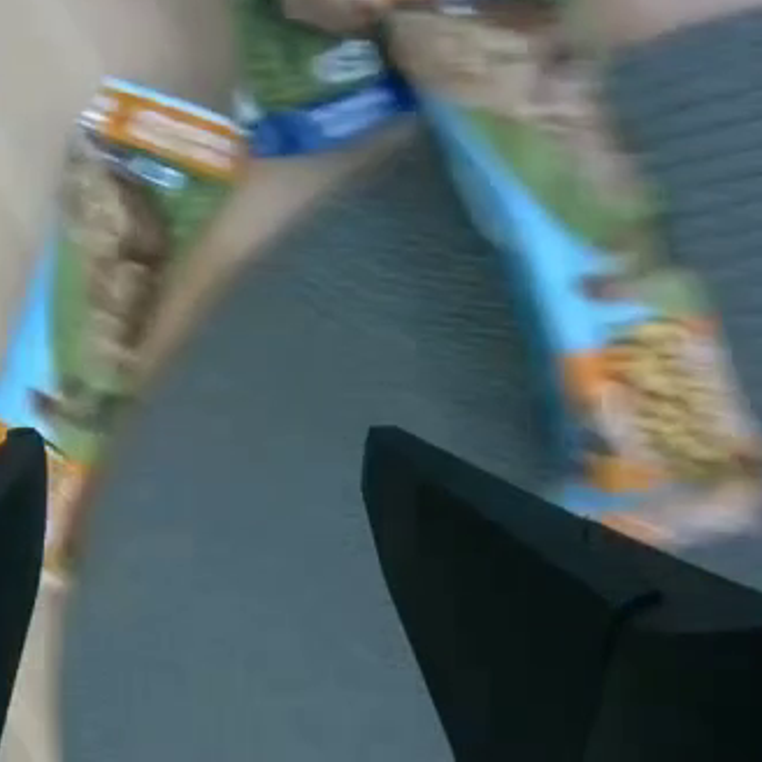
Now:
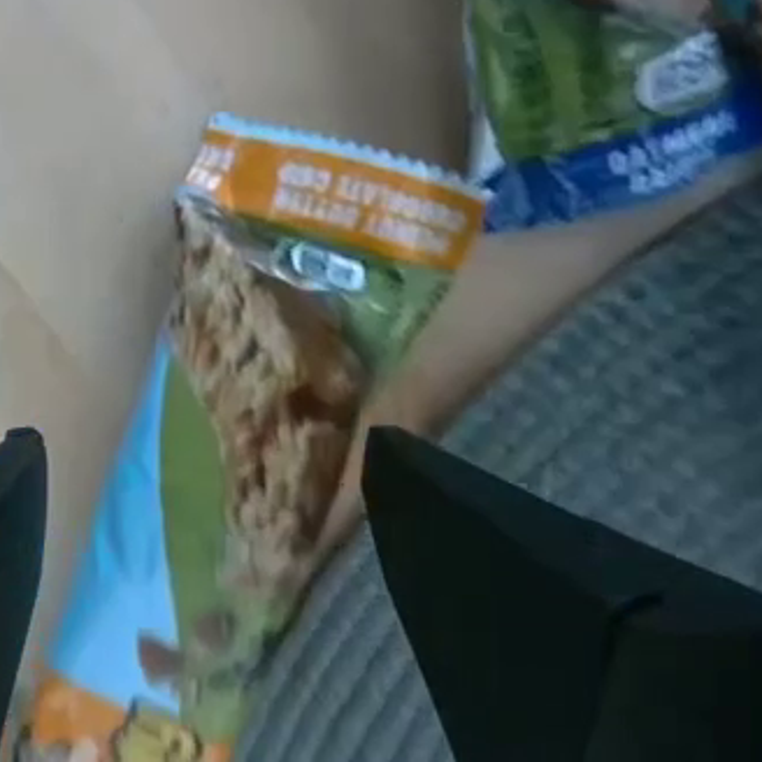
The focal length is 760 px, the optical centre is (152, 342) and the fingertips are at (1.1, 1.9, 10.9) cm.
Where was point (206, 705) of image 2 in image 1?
[70, 435]
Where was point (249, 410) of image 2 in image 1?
[99, 254]
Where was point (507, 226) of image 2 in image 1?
[270, 155]
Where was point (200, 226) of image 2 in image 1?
[82, 143]
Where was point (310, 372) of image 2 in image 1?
[137, 234]
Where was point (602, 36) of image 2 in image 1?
[297, 39]
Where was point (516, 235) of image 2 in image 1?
[278, 161]
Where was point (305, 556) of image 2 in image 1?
[130, 347]
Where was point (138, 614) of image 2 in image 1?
[26, 376]
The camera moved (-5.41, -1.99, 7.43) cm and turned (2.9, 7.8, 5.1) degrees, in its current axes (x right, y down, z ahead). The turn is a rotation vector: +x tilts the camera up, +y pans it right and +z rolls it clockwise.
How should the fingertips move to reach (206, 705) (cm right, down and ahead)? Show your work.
In image 1: (70, 435)
Lens distortion: small
Without the rotation = (70, 435) rotated by (-2.9, -7.8, -5.1) degrees = (-27, 489)
Parallax in x = -27 − 206 = -233 px
Pixels from centre = -27 − 152 = -179 px
Depth = (focal length × move right − pixels from centre × move ahead) ÷ parallax = (760 × (-5.41) − (-179) × 7.43) ÷ (-233) = (-4111.6 − (-1329.97)) ÷ (-233) = -2781.63 ÷ (-233) = 11.9 cm
Right of the camera = (x − centre x) × depth ÷ focal length = (206 − 152) × 11.9 ÷ 760 = 0.8 cm
Down from the camera = (y − centre y) × depth ÷ focal length = (705 − 342) × 11.9 ÷ 760 = 5.7 cm
Offset = (right, down, depth) − fingertips = (0.8, 5.7, 11.9) − (1.1, 1.9, 10.9) = (-0.3, 3.8, 1.0) cm
Between the fingers? no
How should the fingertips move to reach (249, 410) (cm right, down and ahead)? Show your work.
In image 1: (99, 254)
Lens distortion: small
Without the rotation = (99, 254) rotated by (-2.9, -7.8, -5.1) degrees = (-12, 301)
Parallax in x = -12 − 249 = -261 px
Pixels from centre = -12 − 152 = -164 px
Depth = (focal length × move right − pixels from centre × move ahead) ÷ parallax = (760 × (-5.41) − (-164) × 7.43) ÷ (-261) = (-4111.6 − (-1218.52)) ÷ (-261) = -2893.08 ÷ (-261) = 11.1 cm
Right of the camera = (x − centre x) × depth ÷ focal length = (249 − 152) × 11.1 ÷ 760 = 1.4 cm
Down from the camera = (y − centre y) × depth ÷ focal length = (410 − 342) × 11.1 ÷ 760 = 1.0 cm
Offset = (right, down, depth) − fingertips = (1.4, 1.0, 11.1) − (1.1, 1.9, 10.9) = (0.3, -0.9, 0.2) cm
Between the fingers? yes
